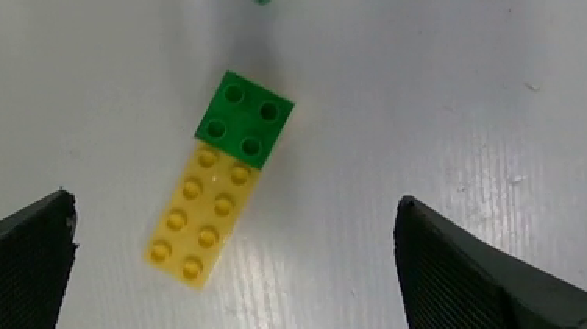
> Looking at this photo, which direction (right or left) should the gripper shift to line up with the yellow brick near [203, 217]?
left
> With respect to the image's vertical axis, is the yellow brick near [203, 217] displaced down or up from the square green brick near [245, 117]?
down
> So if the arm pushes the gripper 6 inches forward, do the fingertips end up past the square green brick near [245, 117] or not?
yes
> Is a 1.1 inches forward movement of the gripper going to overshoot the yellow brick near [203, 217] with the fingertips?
no
